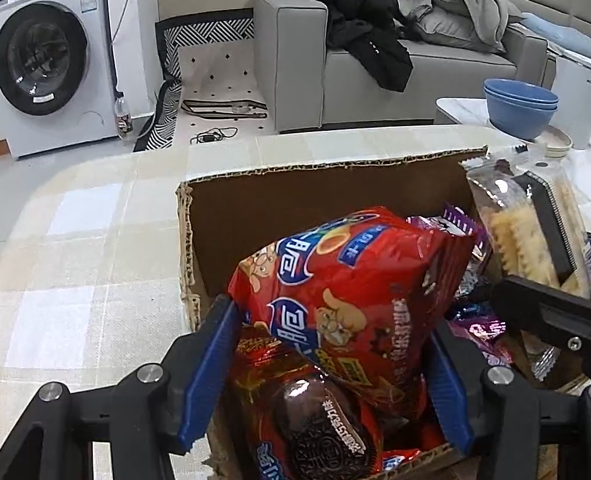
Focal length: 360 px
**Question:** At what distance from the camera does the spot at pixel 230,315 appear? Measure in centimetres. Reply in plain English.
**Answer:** The camera is separated from the spot at pixel 230,315 by 11.2 cm.

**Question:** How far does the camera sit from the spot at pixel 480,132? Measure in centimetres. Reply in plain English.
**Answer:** In this image, the depth of the spot at pixel 480,132 is roughly 54.8 cm.

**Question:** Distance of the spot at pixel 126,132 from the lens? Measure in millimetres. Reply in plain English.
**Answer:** The range from the camera to the spot at pixel 126,132 is 1668 mm.

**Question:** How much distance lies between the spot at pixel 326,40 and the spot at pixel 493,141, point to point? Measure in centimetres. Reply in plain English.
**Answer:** distance from the spot at pixel 326,40 to the spot at pixel 493,141 is roughly 119.0 cm

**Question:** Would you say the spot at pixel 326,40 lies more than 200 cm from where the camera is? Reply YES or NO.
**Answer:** NO

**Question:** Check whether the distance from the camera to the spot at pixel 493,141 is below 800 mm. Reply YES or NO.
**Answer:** YES

